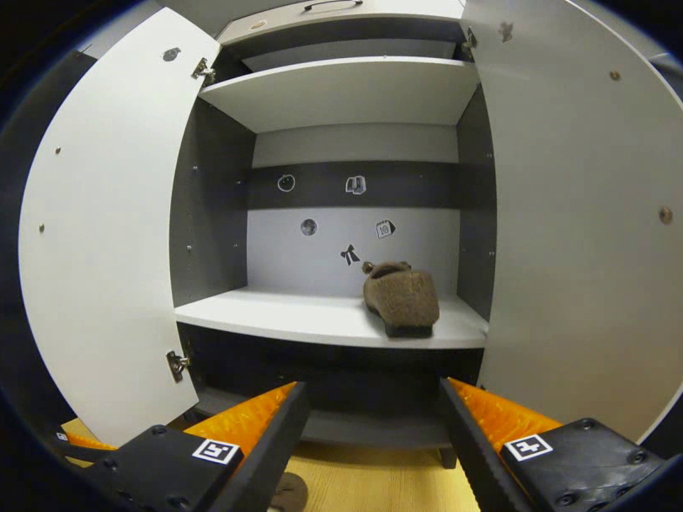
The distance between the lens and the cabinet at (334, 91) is 43 centimetres.
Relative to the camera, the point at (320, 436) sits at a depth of 31 centimetres.
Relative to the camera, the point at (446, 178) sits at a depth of 53 centimetres.
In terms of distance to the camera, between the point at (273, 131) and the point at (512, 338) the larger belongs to the point at (273, 131).
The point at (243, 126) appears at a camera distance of 56 centimetres.
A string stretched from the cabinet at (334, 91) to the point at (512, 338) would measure 53 centimetres.
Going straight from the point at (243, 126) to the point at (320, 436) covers 74 centimetres.
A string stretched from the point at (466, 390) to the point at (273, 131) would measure 72 centimetres.
